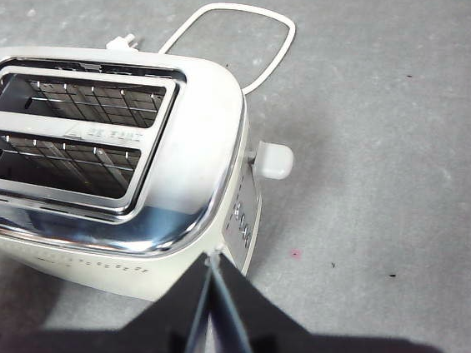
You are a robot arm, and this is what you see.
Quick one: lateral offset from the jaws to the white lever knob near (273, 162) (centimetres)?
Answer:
The horizontal offset in the image from the tool tip to the white lever knob near (273, 162) is 4.2 cm right.
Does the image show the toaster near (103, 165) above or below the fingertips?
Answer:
In the image, the toaster near (103, 165) is above the fingertips.
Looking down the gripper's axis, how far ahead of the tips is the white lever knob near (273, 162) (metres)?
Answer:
Ignoring sideways offset, the white lever knob near (273, 162) is ahead of the fingertips along the tool axis by 0.151 m.
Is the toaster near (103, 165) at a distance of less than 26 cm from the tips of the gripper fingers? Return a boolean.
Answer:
True
